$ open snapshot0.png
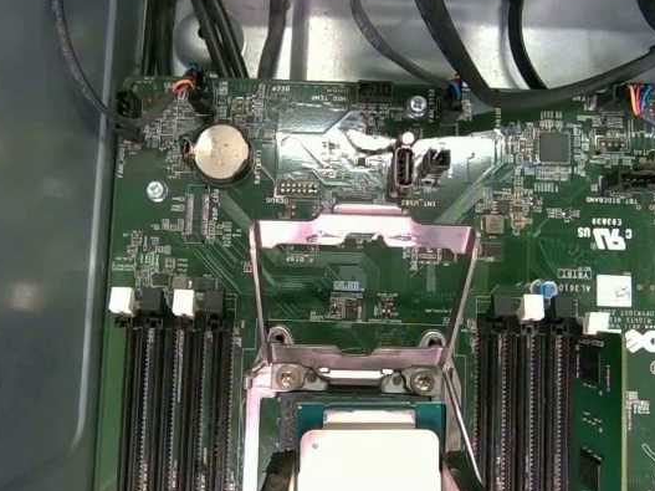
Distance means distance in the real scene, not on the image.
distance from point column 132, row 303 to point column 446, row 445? 0.119 meters
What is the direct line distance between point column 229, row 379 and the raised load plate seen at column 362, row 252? 0.065 meters
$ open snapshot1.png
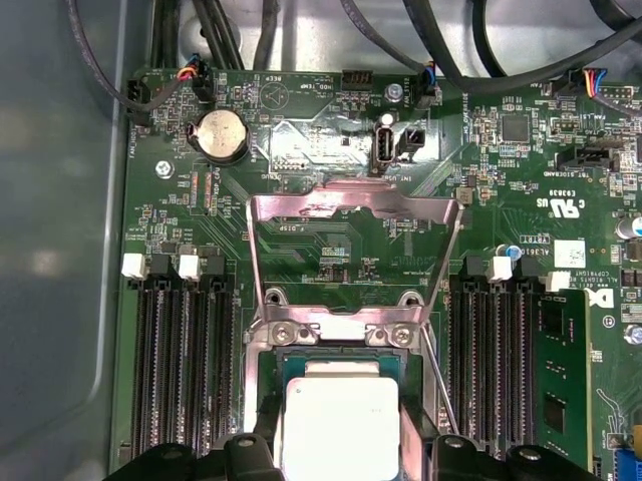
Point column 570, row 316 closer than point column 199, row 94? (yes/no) Yes
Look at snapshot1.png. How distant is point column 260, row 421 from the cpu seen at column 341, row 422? 0.037 meters
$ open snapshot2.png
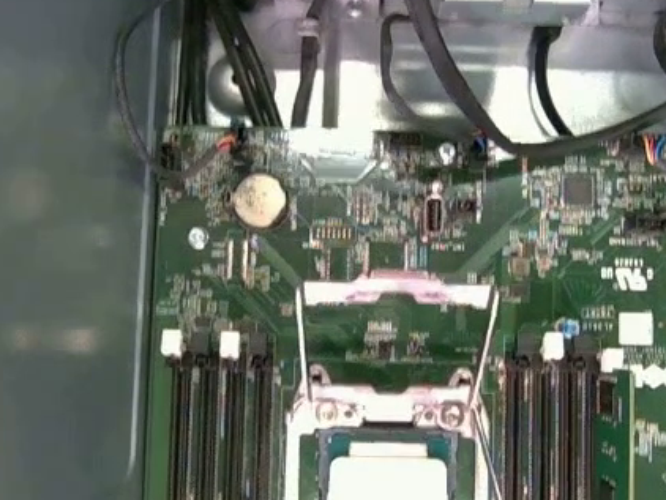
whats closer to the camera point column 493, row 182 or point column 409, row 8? Point column 409, row 8
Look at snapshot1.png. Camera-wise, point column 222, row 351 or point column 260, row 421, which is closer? Point column 260, row 421
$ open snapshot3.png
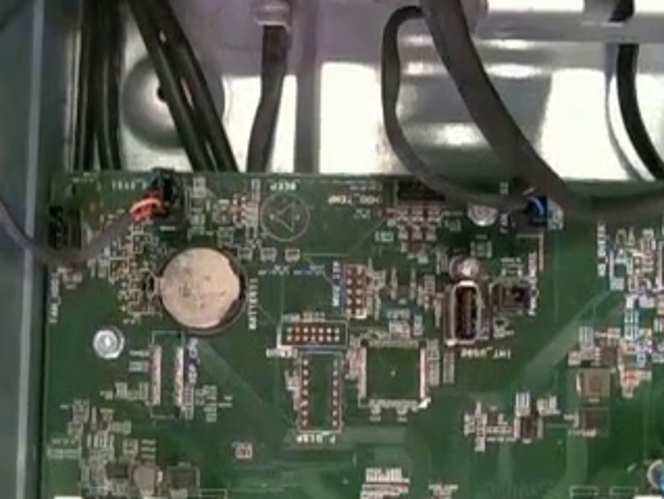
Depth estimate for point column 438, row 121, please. 0.230 meters
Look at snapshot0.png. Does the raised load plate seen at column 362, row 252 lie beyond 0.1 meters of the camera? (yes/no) Yes
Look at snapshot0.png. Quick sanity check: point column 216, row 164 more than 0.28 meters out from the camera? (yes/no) No
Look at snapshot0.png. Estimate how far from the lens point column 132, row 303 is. 0.164 meters
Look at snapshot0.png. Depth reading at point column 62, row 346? 0.157 meters
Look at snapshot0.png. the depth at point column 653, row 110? 0.185 meters
